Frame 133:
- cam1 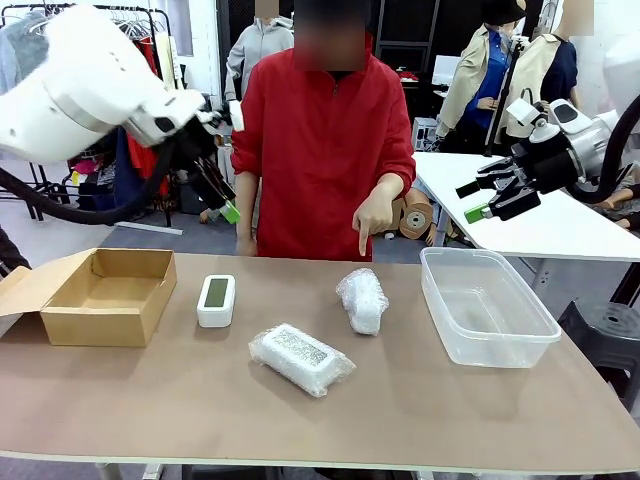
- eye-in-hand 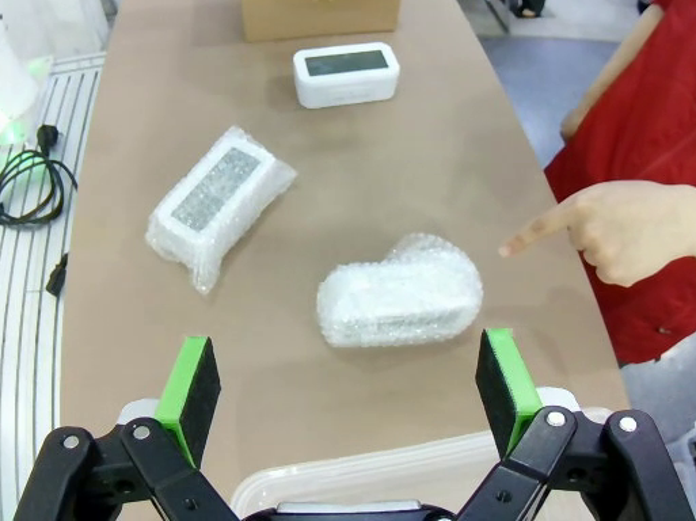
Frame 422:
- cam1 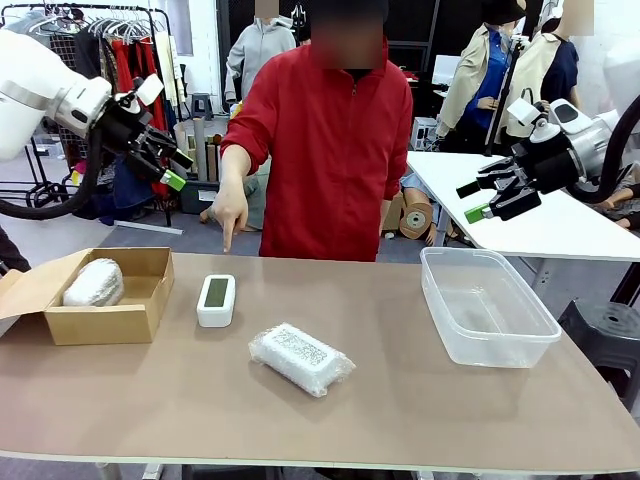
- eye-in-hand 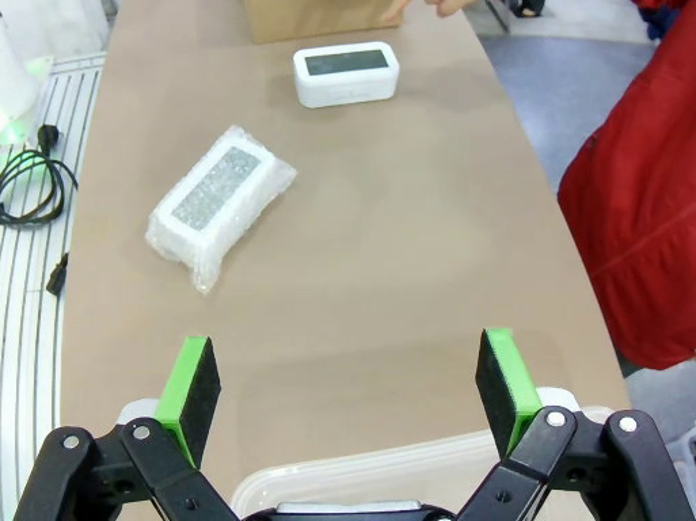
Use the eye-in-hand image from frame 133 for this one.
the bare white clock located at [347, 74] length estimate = 139 millimetres
